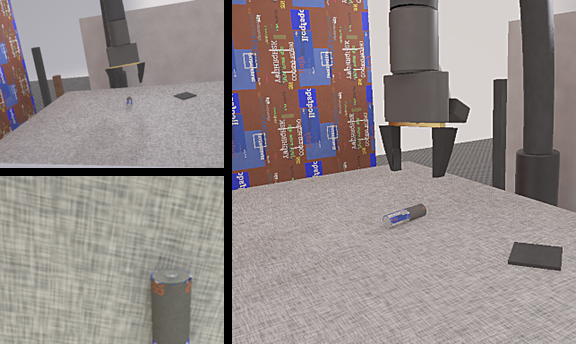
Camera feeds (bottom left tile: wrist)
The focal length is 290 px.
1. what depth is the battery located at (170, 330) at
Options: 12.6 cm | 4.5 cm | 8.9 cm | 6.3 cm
12.6 cm
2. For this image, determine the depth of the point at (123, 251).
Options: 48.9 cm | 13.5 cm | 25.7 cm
13.5 cm
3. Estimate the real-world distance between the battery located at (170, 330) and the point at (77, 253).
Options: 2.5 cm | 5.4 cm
5.4 cm
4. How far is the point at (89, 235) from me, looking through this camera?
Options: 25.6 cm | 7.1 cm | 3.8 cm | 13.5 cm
13.5 cm
